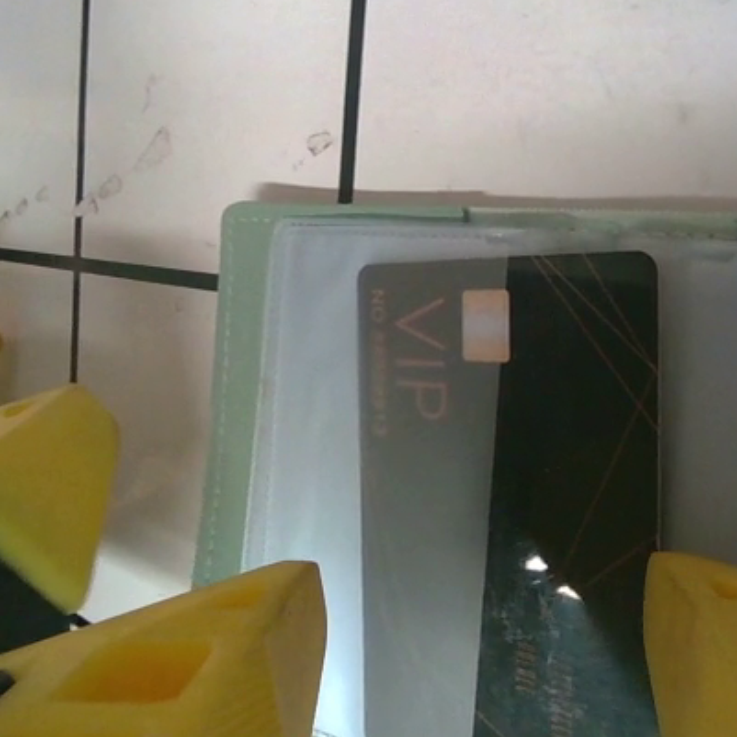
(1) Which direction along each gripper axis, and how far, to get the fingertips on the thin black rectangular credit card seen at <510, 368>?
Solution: Right by 0 centimeters, up by 2 centimeters and forward by 3 centimeters
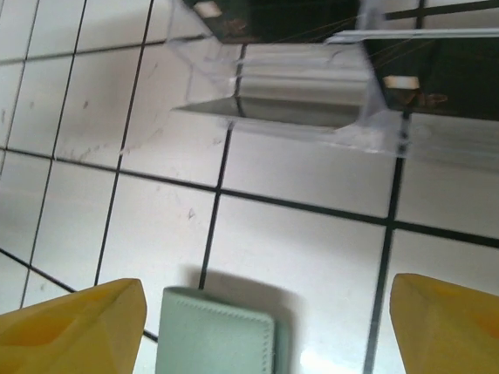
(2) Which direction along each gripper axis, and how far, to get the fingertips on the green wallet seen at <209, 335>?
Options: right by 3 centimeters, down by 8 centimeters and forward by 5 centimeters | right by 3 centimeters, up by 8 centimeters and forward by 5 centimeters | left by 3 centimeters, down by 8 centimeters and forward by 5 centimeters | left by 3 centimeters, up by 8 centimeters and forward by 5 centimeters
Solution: left by 3 centimeters, down by 8 centimeters and forward by 5 centimeters
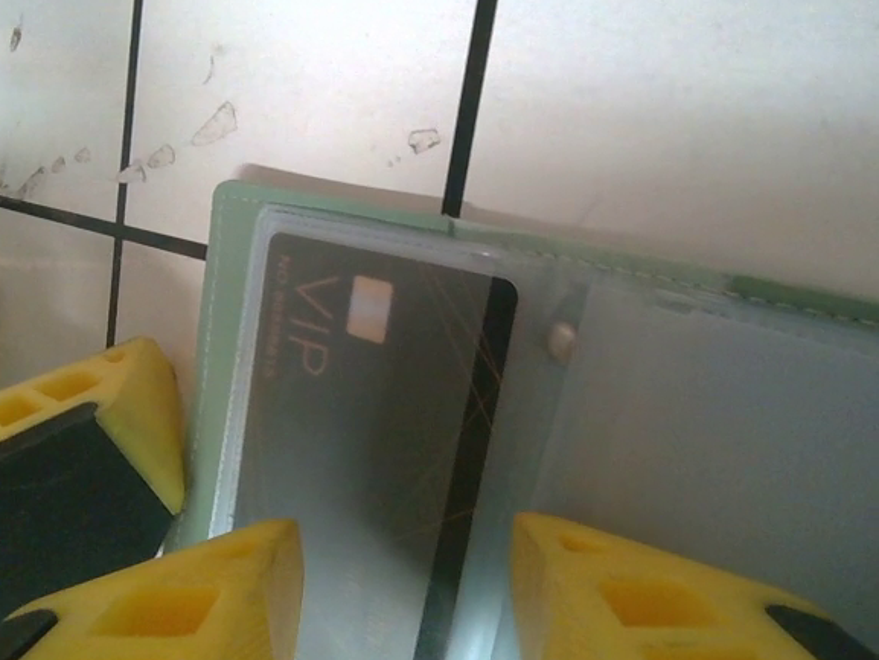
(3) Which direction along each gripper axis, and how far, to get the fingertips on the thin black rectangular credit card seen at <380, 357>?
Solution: Left by 0 centimeters, up by 2 centimeters and forward by 3 centimeters
